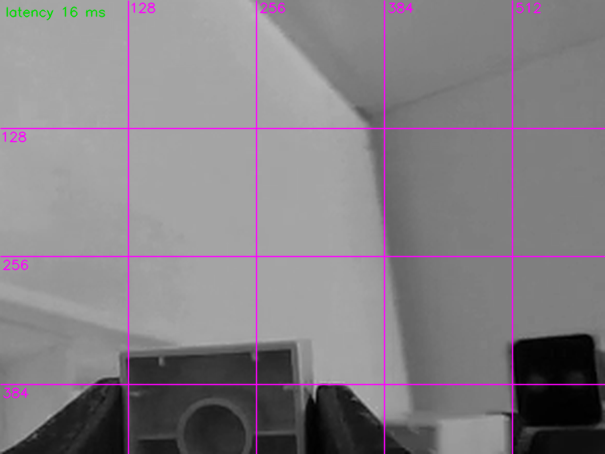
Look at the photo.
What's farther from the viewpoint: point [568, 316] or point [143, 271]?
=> Point [568, 316]
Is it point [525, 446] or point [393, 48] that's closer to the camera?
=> Point [525, 446]
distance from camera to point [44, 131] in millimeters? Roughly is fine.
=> 408 mm
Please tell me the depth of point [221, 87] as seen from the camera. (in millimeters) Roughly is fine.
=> 613 mm
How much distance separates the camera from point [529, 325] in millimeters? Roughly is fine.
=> 834 mm
